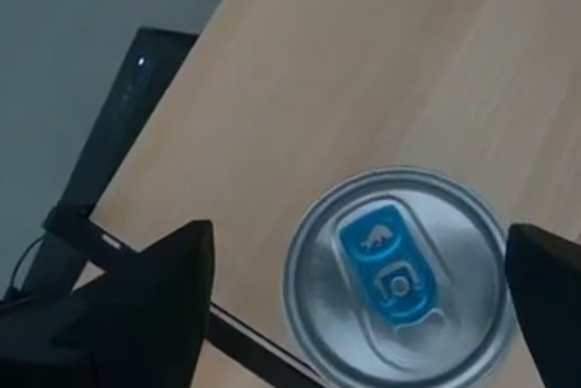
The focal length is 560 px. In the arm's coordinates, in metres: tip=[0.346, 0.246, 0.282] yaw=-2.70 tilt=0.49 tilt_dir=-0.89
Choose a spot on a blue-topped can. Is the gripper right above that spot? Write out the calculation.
Blue-topped can: at (395, 290)
Where the gripper would land: (378, 252)
Error right in the image: about 0.004 m
Error up in the image: about -0.008 m
Image right, in the arm's axes = (cos(yaw), sin(yaw)) = (cos(-2.70), sin(-2.70)) = (-0.904, -0.427)
Image up, in the arm's axes = (-sin(yaw), cos(yaw)) = (0.427, -0.904)
Move = error right * image right + error up * image up = 0.004 * (-0.904, -0.427) + (-0.008) * (0.427, -0.904) = (-0.007, 0.006) m
New position = tip + move = (0.346, 0.246) + (-0.007, 0.006) = (0.339, 0.252) m
Length of the move = sqrt((-0.007)^2 + 0.006^2) = 0.009 m
Lined up (within 0.02 m)? 0.009 < 0.02, so yes
